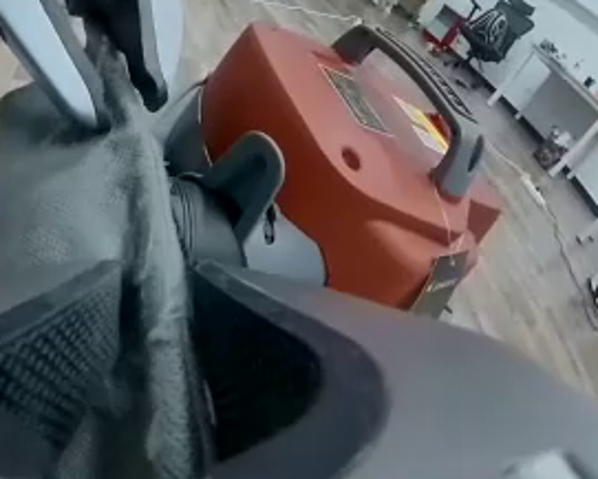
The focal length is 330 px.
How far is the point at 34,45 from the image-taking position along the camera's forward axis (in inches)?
3.34

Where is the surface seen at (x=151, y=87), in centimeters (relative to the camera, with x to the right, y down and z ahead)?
(-6.2, -6.4, 12.6)

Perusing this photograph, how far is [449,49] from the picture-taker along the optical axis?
428.9 cm

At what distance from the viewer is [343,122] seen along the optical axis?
203mm

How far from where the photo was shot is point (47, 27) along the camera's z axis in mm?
85

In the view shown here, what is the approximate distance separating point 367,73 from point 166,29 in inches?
8.07

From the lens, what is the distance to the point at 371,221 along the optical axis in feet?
0.635

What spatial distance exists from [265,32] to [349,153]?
4.22 inches

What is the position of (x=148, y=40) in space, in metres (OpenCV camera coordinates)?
(-0.061, -0.083, 0.116)

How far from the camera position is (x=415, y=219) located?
0.202 m

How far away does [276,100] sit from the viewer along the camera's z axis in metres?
0.187

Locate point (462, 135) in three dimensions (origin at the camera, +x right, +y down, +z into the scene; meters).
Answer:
(0.098, -0.053, 0.199)

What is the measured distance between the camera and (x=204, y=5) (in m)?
1.215

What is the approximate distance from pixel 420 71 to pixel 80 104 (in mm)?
216

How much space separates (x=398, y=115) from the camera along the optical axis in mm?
264
